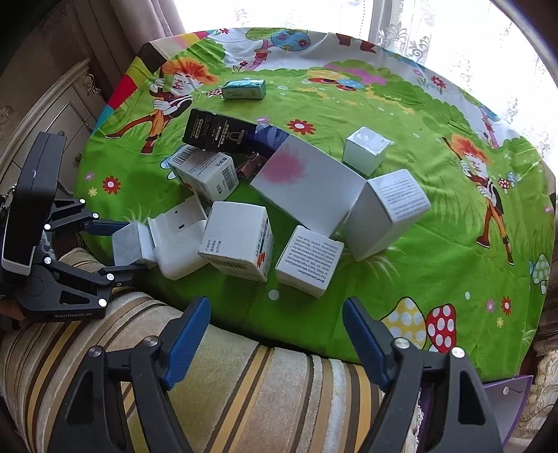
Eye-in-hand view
Can you tell me whether the surface at x=134, y=263 or the surface at x=180, y=179 is closer to the camera?
=> the surface at x=134, y=263
distance from camera to the surface at x=312, y=284?
=> I'd say 151 millimetres.
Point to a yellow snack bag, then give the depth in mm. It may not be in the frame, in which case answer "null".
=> null
How far is the white text box at x=308, y=260 to the surface at x=128, y=340? It may not be in the frame, in which case answer "null".
=> ~156 millimetres
